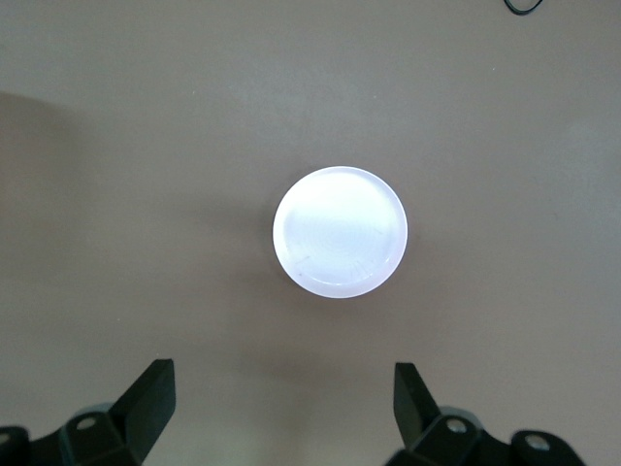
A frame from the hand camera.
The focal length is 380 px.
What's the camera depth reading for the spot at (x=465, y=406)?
roughly 584 mm
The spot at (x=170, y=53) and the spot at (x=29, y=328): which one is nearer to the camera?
the spot at (x=170, y=53)
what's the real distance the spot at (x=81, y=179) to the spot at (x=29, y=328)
roughly 246 mm
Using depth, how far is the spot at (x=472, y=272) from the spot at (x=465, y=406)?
roughly 219 mm
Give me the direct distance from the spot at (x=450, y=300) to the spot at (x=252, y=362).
roughly 310 mm
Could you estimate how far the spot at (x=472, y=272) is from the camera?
roughly 542 mm
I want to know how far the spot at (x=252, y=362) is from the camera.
roughly 570 mm
